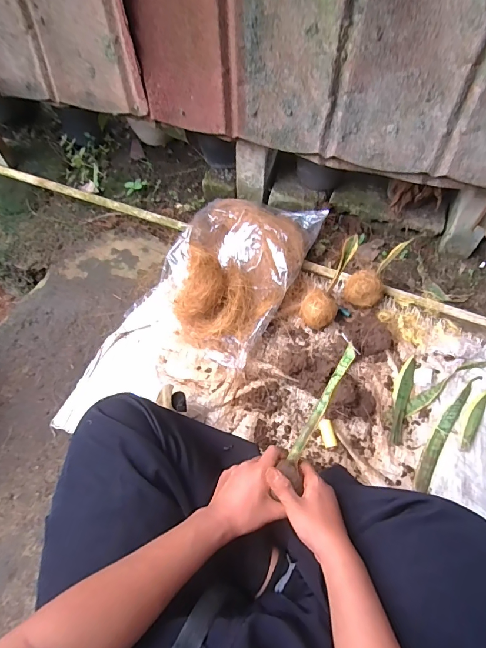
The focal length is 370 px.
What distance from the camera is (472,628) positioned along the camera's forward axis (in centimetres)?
41.2

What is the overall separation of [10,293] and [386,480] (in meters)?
1.103

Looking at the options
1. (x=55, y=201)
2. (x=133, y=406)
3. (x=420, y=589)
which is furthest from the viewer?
(x=55, y=201)

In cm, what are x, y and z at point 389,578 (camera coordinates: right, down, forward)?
(16.8, 29.3, 42.3)

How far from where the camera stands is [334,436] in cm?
69.8

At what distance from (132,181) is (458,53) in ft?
2.719

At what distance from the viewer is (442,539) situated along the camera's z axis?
43.8 cm

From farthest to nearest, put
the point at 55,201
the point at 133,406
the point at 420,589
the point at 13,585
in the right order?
the point at 55,201 → the point at 13,585 → the point at 133,406 → the point at 420,589

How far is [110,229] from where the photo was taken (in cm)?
101.4

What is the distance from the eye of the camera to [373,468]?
26.68 inches

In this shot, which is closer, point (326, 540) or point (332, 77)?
point (326, 540)

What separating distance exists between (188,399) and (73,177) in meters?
0.779

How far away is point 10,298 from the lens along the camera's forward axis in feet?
3.573

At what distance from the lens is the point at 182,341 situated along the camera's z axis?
0.831 metres

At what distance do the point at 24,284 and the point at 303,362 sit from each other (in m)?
0.813

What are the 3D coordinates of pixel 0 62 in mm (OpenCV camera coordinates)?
(-551, -594, 837)

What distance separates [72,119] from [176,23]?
59.8 centimetres

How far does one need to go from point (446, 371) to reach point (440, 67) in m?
0.556

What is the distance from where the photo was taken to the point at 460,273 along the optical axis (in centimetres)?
91.1

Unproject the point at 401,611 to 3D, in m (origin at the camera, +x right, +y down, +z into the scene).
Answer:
(0.174, 0.316, 0.405)

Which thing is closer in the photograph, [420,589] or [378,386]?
[420,589]

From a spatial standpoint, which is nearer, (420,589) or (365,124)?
(420,589)

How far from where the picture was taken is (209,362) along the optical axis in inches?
31.35
